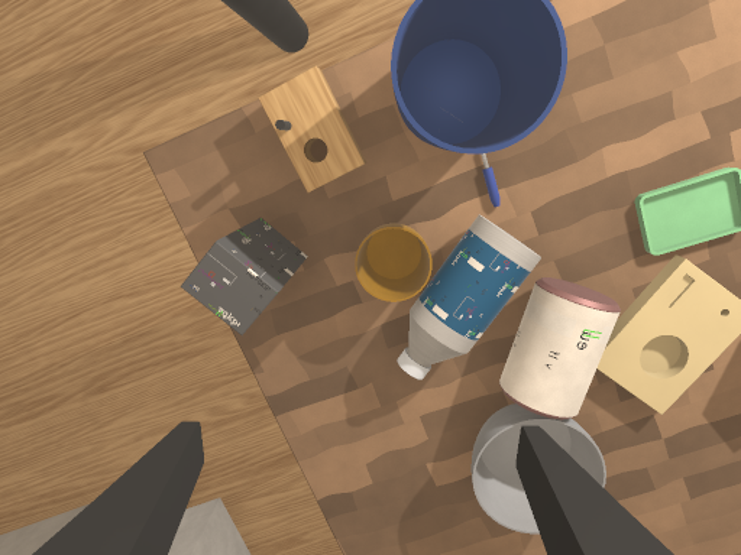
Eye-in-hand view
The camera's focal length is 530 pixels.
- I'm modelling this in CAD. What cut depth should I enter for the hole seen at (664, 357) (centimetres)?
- 1.4 centimetres
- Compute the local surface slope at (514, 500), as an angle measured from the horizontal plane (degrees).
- 74 deg
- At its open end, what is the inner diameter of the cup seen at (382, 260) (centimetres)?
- 6.2 centimetres
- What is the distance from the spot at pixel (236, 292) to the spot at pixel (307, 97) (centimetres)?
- 17.6 centimetres
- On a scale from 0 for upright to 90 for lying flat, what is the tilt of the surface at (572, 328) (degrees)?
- 77 deg
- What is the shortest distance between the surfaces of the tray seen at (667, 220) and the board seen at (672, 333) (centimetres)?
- 0.8 centimetres
